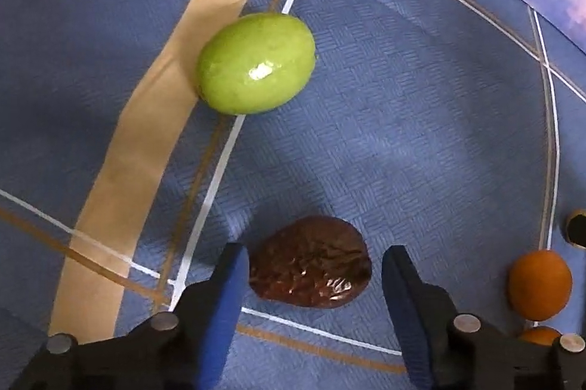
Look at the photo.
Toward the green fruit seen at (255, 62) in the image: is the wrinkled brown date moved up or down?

up

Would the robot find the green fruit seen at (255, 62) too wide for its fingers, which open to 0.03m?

yes

